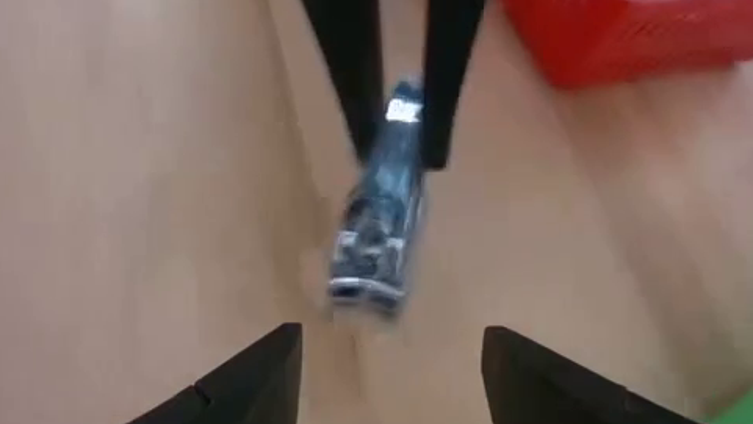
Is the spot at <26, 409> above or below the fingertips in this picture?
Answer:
Below.
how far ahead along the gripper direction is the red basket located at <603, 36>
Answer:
11.3 cm.
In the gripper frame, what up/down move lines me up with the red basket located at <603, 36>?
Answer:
Up 6.6 cm.
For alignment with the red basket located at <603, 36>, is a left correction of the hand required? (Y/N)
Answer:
N.
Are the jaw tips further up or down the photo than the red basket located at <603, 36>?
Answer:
Down.
